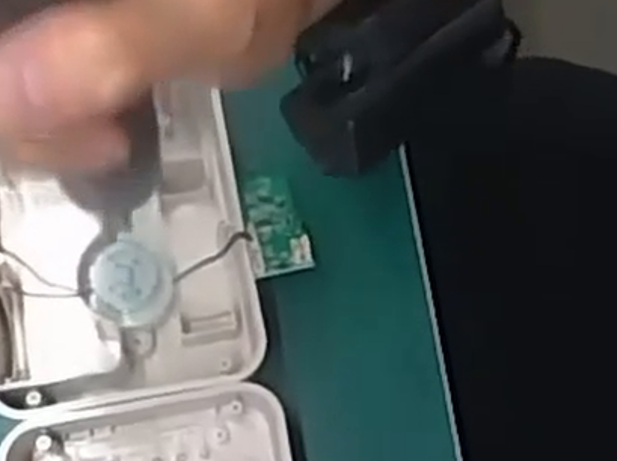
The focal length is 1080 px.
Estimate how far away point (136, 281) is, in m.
0.392
